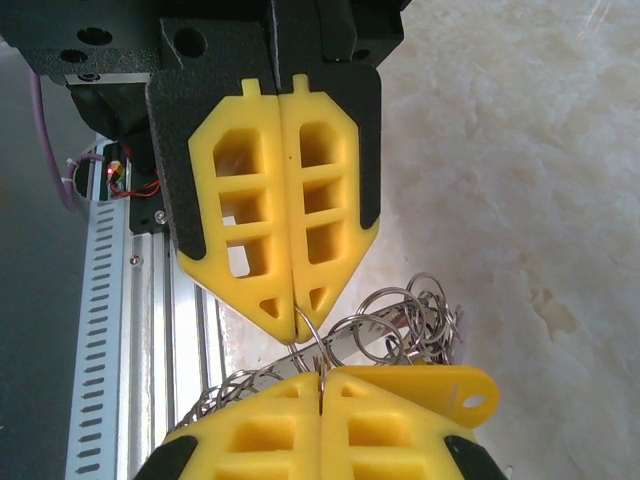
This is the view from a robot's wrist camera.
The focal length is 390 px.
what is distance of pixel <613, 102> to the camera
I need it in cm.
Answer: About 41.7cm
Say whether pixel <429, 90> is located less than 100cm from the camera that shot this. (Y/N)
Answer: Y
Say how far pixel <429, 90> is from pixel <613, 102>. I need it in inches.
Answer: About 7.6in
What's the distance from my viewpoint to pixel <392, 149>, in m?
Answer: About 0.415m
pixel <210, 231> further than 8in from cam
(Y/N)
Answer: N
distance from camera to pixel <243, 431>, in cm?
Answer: About 7.0cm
